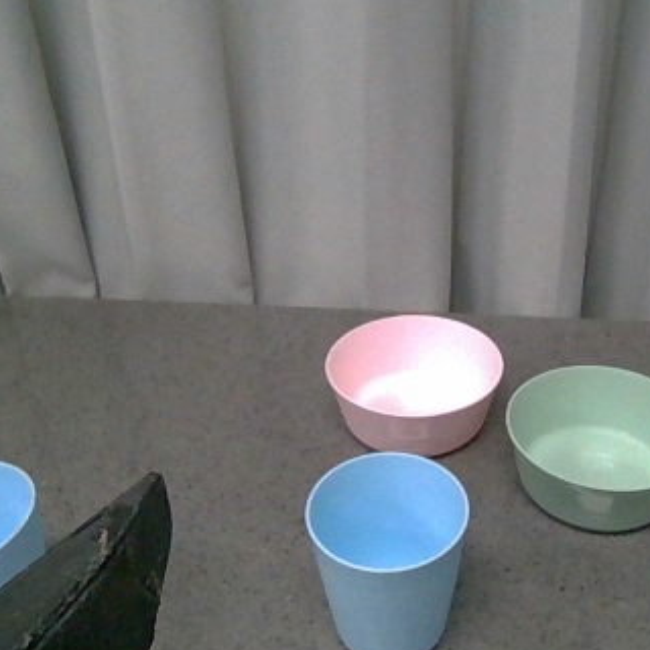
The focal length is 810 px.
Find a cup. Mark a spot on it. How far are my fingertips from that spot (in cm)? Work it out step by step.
Where the fingertips would meet: pixel (482, 496), depth: about 10.0 cm
Cup: pixel (384, 512), depth: about 42.7 cm
Ahead = object depth - fingertip depth = 42.7 - 10.0 = 32.7 cm
Right of the fingertips: about -2.6 cm
Down from the fingertips: about 8.2 cm
Distance = sqrt(ahead^2 + right^2 + down^2) = sqrt(32.7^2 + (-2.6)^2 + 8.2^2) = 33.8 cm
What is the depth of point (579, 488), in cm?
44.9
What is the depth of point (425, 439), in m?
0.518
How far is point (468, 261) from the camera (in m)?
0.706
